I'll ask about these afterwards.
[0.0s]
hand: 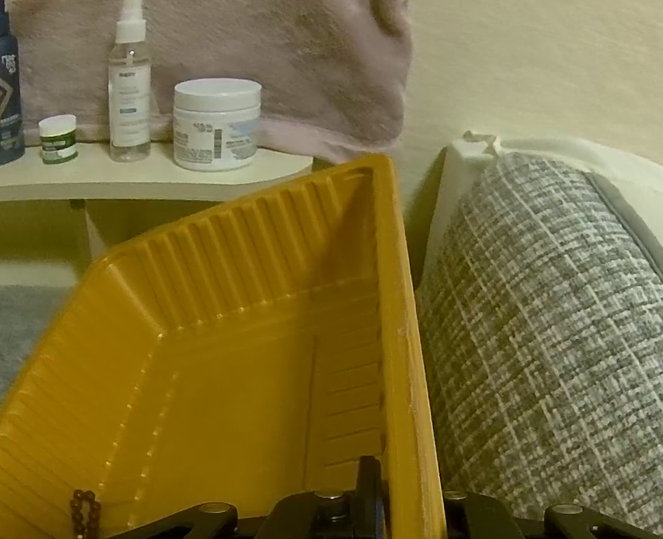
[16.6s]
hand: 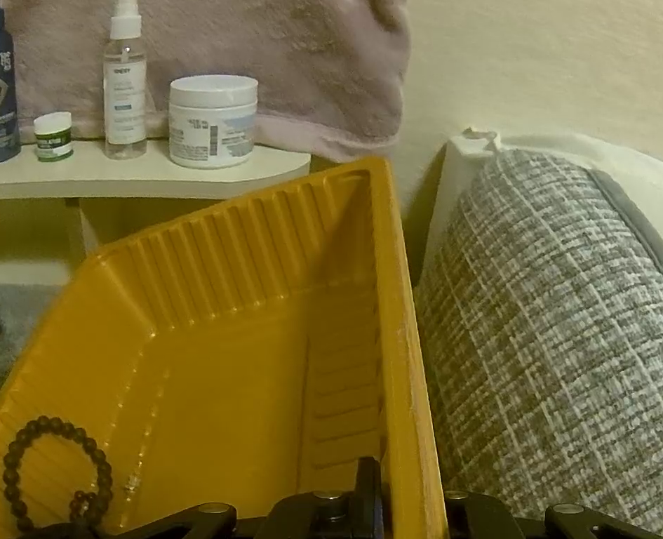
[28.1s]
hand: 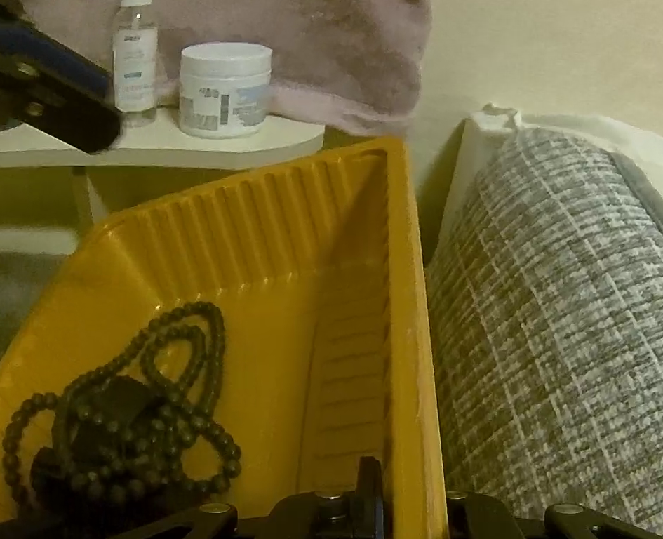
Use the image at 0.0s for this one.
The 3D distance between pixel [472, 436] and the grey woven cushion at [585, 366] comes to 67 mm.
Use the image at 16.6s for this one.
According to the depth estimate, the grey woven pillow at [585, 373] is 199 mm from the camera.
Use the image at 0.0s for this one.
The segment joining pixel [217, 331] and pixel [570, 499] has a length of 206 mm.
